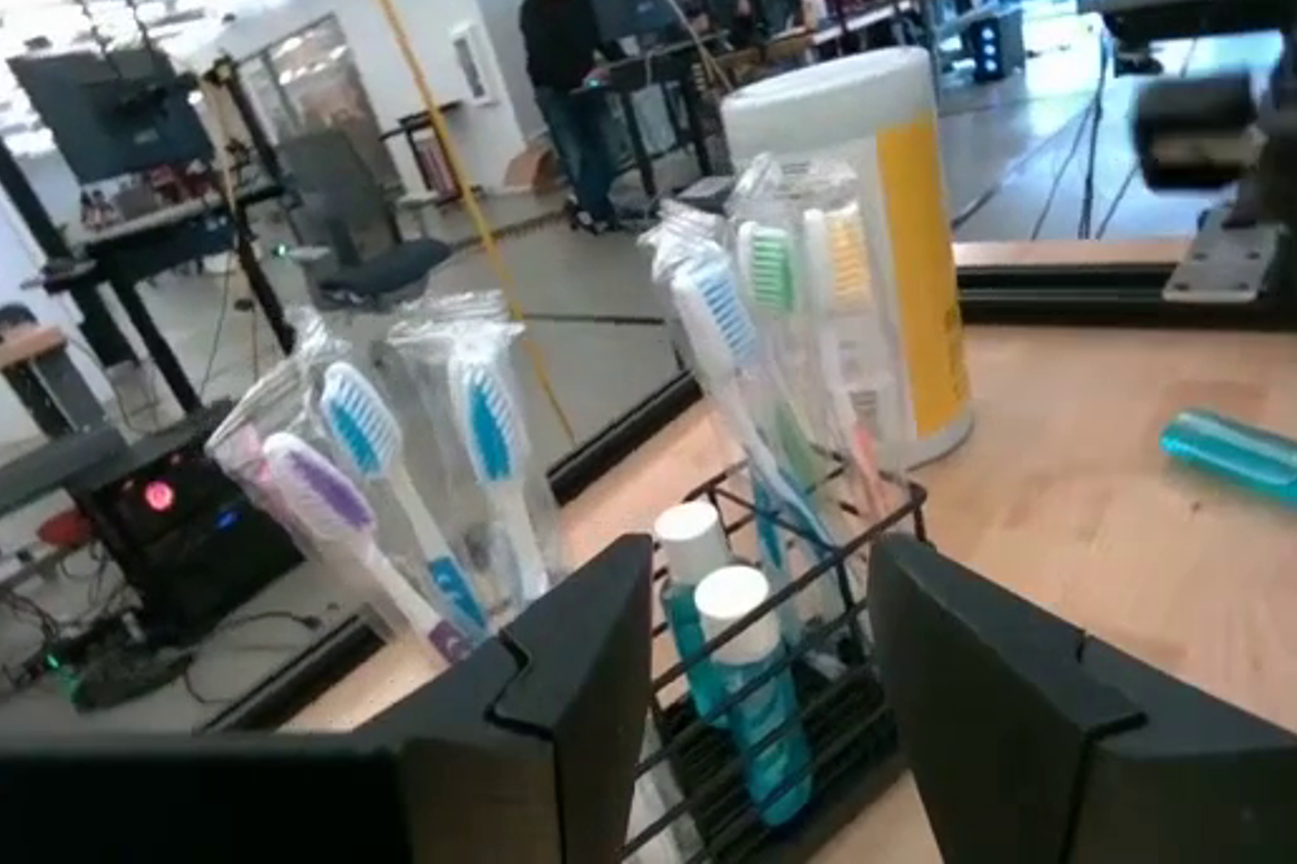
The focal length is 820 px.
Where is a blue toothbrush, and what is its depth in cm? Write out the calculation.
Pixel: (363, 426)
Edge pixels: (328, 373), (478, 597)
Apparent size = sqrt((478 - 328)**2 + (597 - 373)**2) = 270 px
True size ~ 6.9 cm
Depth = focal length * true size / apparent size = 820 * 6.9 / 270 = 21.0 cm
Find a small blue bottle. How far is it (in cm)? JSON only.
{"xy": [1275, 464], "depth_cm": 35.8}
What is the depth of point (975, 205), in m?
3.42
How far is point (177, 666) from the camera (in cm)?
205.3
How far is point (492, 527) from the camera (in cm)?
21.4
